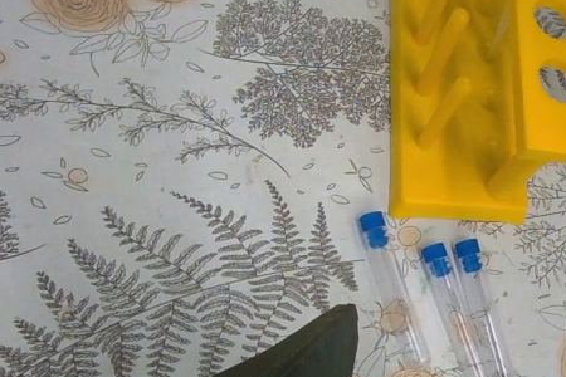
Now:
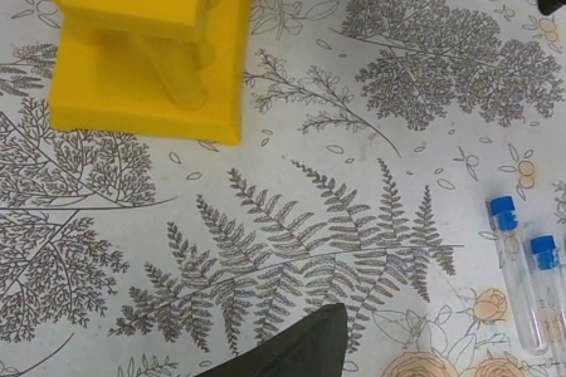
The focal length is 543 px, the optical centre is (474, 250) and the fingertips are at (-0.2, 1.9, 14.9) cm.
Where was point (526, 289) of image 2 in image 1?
[432, 295]
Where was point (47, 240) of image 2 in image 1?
out of view
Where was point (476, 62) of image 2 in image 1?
[360, 71]
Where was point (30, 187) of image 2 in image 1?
out of view
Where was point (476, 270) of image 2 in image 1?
[379, 283]
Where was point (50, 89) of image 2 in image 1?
out of view
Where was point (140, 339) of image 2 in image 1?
out of view
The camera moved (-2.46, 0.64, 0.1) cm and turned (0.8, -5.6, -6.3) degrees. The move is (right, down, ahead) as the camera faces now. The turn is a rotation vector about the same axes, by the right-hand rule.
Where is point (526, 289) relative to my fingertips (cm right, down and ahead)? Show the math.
Match in image 1: (432, 295)
Lens distortion: small
With the camera's turn undone = (432, 295) rotated by (-0.8, 5.6, 6.3) degrees = (480, 301)
Parallax in x = 480 − 526 = -46 px
Pixels from centre = 480 − 474 = 6 px
Depth = (focal length × move right − pixels from centre × move ahead) / parallax = (543 × (-2.46) − 6 × 0.1) / (-46) = (-1335.78 − 0.6) / (-46) = -1336.38 / (-46) = 29.1 cm
Right of the camera = (x − centre x) × depth / focal length = (526 − 474) × 29.1 / 543 = 2.8 cm
Down from the camera = (y − centre y) × depth / focal length = (289 − 250) × 29.1 / 543 = 2.1 cm
Offset = (right, down, depth) − fingertips = (2.8, 2.1, 29.1) − (-0.2, 1.9, 14.9) = (3.0, 0.2, 14.2) cm
Between the fingers? no
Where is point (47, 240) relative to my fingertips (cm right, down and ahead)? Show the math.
Match in image 1: out of view, so can't triangulate
Depth by eye ≈ 23.2 cm
Right of the camera ≈ -18.6 cm
Down from the camera ≈ -0.4 cm
Offset = (right, down, depth) − fingertips = (-18.6, -0.4, 23.2) − (-0.2, 1.9, 14.9) = (-18.4, -2.3, 8.3) cm
Between the fingers? no
